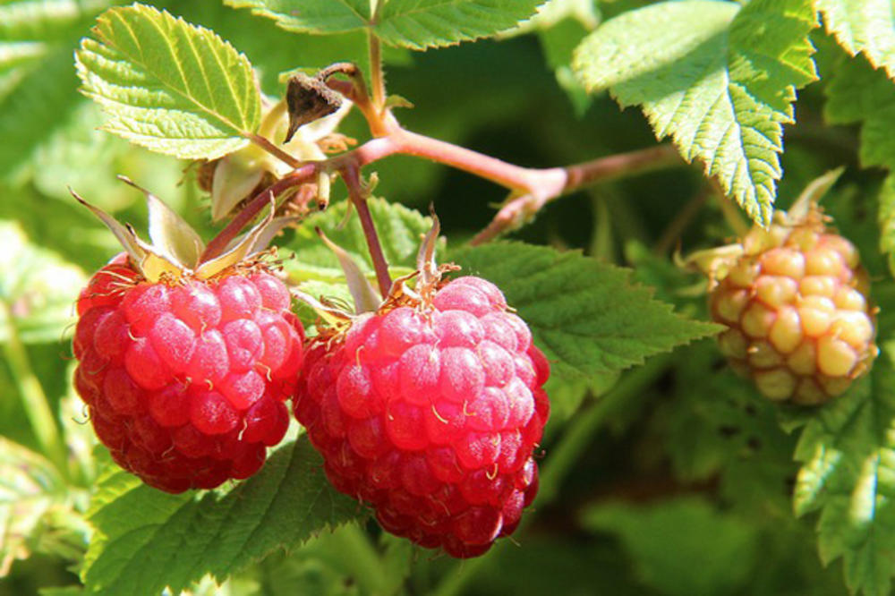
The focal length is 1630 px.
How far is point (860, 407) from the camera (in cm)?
16.6
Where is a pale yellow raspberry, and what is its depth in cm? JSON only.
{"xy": [796, 310], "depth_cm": 16.1}
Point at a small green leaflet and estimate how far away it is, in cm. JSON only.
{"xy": [205, 524], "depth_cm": 14.8}
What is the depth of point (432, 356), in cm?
13.2
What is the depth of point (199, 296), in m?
0.14
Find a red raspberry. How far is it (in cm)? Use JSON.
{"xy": [431, 416], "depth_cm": 13.2}
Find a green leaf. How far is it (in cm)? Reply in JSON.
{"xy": [580, 309], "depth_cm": 15.6}
